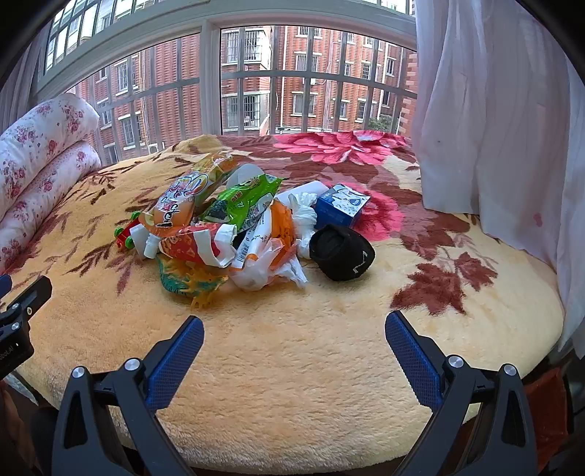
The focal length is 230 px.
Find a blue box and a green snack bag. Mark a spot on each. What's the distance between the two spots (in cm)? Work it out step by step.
Blue box: pixel (340, 205), depth ≈ 27.6 cm
Green snack bag: pixel (245, 197), depth ≈ 26.1 cm
Difference across the image ≈ 11.8 cm
Depth difference = 27.6 − 26.1 = 1.5 cm
Distance = √(difference across the image² + depth difference²) = √(11.8² + 1.5²) = 11.9 cm
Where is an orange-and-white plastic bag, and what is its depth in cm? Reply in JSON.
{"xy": [271, 252], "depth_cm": 20.8}
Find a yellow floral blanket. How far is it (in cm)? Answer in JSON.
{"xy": [292, 347], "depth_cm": 16.7}
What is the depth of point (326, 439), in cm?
11.0
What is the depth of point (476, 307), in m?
0.188
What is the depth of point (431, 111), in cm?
32.0
